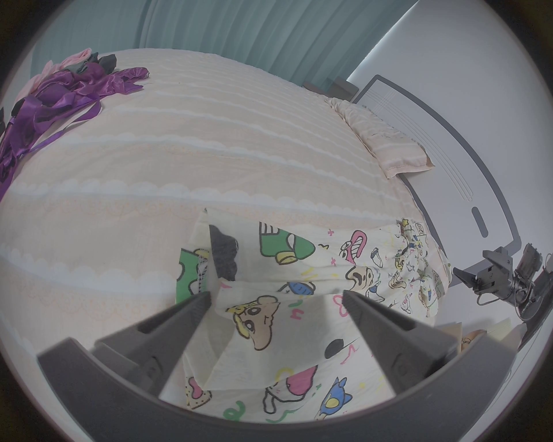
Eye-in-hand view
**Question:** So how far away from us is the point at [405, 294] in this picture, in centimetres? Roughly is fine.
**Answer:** 15 centimetres

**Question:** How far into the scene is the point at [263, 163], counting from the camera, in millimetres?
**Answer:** 185 millimetres

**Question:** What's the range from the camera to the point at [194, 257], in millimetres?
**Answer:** 87 millimetres

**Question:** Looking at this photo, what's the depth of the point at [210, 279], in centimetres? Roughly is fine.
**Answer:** 9 centimetres

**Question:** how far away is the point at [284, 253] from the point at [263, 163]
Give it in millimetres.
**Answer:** 127 millimetres

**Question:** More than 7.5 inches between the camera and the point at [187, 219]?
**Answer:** No

